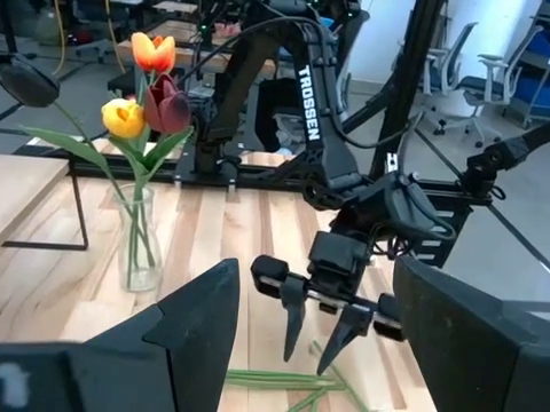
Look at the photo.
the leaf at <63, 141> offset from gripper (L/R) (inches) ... 8.5 left
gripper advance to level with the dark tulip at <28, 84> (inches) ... 8.2
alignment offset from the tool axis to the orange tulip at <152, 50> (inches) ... 6.5 left and 3.2 up
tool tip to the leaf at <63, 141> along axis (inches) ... 9.6
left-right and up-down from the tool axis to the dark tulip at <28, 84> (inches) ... 8.4 left and 2.0 up
